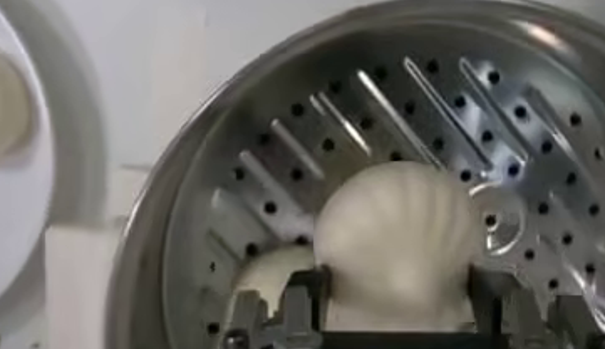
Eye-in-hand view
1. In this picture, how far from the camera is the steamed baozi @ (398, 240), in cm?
23.0 cm
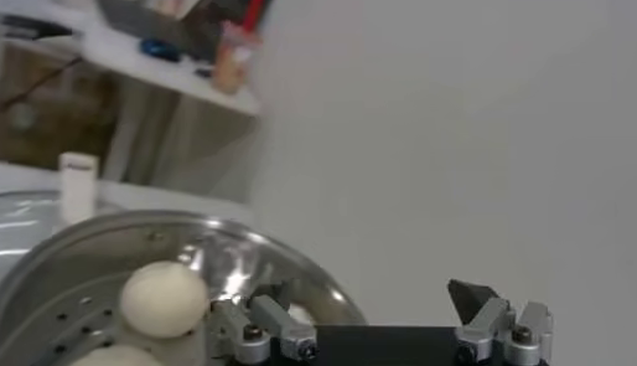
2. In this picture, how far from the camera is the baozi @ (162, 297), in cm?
37.6 cm
